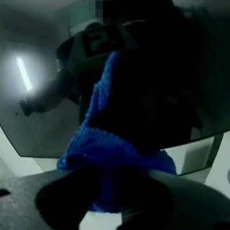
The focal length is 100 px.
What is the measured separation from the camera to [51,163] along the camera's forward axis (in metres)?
0.69

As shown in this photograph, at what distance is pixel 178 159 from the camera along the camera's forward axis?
0.56 meters

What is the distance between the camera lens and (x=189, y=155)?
524 millimetres

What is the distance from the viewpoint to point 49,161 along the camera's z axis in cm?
67.4

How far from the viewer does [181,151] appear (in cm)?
54.3
